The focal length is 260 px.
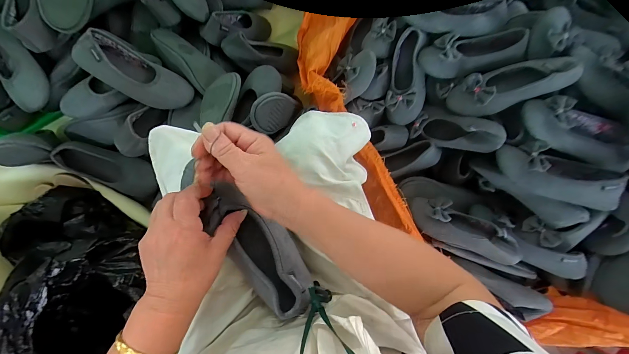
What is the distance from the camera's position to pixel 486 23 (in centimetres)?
63.8

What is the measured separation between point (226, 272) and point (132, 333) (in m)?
0.127

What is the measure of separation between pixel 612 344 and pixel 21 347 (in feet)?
3.599

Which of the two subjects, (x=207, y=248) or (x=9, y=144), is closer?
(x=207, y=248)

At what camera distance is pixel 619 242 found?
618 mm

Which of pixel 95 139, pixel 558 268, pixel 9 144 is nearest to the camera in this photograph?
pixel 9 144

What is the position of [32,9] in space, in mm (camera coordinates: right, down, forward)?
(-616, -367, 578)

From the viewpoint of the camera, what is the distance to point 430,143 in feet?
2.161

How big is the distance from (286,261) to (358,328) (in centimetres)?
14.0

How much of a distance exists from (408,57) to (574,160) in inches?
17.44

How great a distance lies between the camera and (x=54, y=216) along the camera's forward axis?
0.582m

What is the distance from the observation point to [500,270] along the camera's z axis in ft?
1.972

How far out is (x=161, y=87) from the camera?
61.4 cm

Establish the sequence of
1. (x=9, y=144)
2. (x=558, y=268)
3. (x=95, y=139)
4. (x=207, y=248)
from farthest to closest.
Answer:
(x=95, y=139) > (x=558, y=268) > (x=9, y=144) > (x=207, y=248)

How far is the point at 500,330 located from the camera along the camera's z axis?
222 mm

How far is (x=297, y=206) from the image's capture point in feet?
0.861

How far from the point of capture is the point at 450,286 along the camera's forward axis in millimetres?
269

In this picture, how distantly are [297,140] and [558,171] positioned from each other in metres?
0.614

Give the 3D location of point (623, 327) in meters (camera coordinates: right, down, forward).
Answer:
(0.608, 0.296, 0.521)

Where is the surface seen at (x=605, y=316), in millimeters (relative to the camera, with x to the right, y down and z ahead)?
(612, 293, 557)

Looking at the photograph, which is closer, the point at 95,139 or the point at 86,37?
the point at 86,37

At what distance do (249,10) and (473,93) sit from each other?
0.687 m

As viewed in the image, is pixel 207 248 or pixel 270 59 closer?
pixel 207 248
